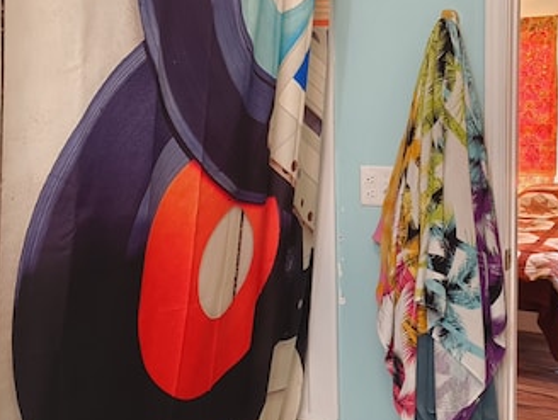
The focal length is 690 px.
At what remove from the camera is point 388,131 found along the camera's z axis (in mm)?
2087

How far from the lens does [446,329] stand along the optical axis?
6.18 feet

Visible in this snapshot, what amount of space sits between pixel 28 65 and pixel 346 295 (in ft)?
4.31

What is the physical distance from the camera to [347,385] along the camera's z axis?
226 cm

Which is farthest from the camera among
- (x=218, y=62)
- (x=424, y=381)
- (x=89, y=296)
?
(x=424, y=381)

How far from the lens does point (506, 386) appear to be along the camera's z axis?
200cm

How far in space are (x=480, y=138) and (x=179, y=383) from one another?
39.7 inches

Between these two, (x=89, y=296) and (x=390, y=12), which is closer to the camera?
(x=89, y=296)

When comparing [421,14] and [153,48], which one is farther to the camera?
[421,14]

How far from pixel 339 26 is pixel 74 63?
1054 mm

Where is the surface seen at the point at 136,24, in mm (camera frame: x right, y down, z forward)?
(-282, -372, 1394)

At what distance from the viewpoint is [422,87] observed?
6.18ft

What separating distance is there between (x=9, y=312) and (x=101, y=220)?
0.79 feet

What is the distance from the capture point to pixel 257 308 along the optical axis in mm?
1936

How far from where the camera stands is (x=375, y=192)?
2.12 m

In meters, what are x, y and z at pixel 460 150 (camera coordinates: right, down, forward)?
(0.49, -0.16, 1.83)

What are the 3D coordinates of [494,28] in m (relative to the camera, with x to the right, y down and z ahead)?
(0.59, -0.50, 1.85)

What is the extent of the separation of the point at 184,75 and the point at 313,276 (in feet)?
3.05

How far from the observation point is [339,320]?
2251mm

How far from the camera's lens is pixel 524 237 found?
13.8ft

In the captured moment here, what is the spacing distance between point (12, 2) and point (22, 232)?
1.25ft

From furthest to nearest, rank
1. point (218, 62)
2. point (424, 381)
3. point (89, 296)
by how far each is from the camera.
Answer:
point (424, 381), point (218, 62), point (89, 296)

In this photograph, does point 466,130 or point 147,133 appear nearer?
point 147,133
